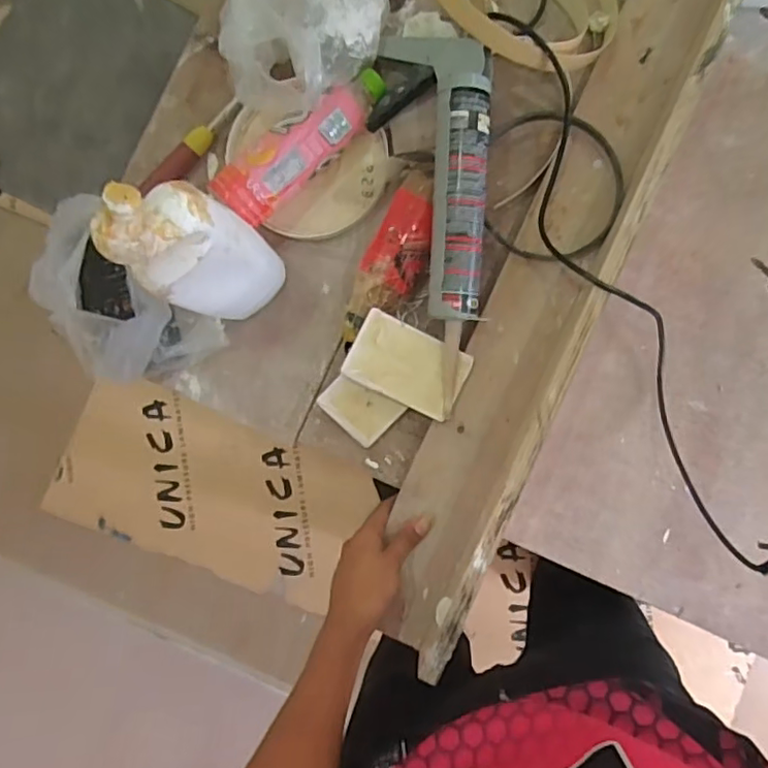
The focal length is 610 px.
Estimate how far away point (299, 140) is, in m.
0.602
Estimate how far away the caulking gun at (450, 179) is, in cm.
61.8
